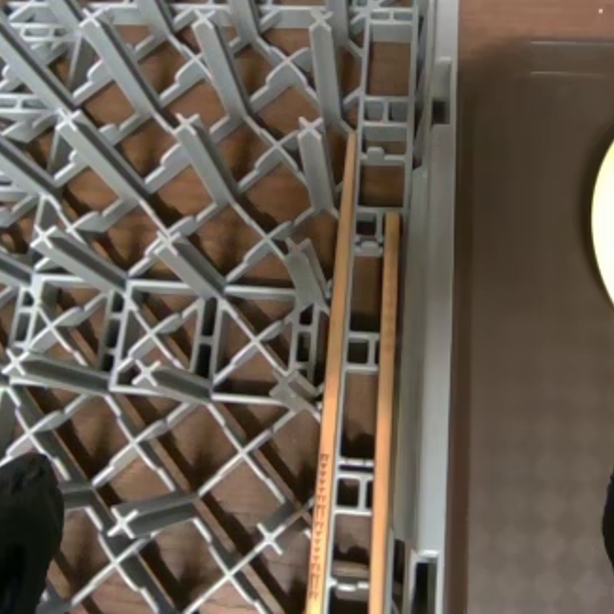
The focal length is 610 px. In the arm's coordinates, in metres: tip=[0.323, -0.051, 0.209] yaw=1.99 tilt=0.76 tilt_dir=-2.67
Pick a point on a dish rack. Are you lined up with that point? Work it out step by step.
Dish rack: pixel (38, 121)
Where the gripper would land if lowered vertically: (345, 477)
Error right in the picture ≈ -0.180 m
Error up in the picture ≈ 0.197 m
Picture right, in the arm's axes = (cos(yaw), sin(yaw)) = (cos(1.99), sin(1.99)) = (-0.407, 0.913)
Picture up, in the arm's axes = (-sin(yaw), cos(yaw)) = (-0.913, -0.407)
Move = error right × picture right + error up × picture up = -0.180 × (-0.407, 0.913) + 0.197 × (-0.913, -0.407) = (-0.107, -0.245) m
Target = tip + move = (0.323, -0.051) + (-0.107, -0.245) = (0.216, -0.296) m
Distance to move = √((-0.107)² + (-0.245)²) = 0.267 m
Lined up (within 0.02 m)? 0.267 ≥ 0.02, so no
